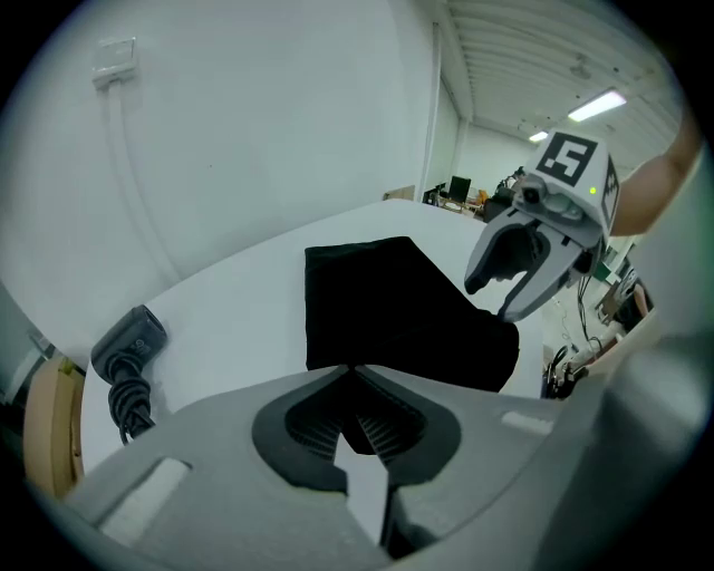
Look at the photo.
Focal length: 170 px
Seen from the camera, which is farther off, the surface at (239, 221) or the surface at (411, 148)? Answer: surface at (411, 148)
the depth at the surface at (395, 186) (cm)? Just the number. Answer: 106.3
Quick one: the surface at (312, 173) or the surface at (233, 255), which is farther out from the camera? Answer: surface at (312, 173)
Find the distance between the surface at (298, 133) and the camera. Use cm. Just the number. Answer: 39.4
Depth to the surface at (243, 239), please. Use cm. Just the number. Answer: 40.9
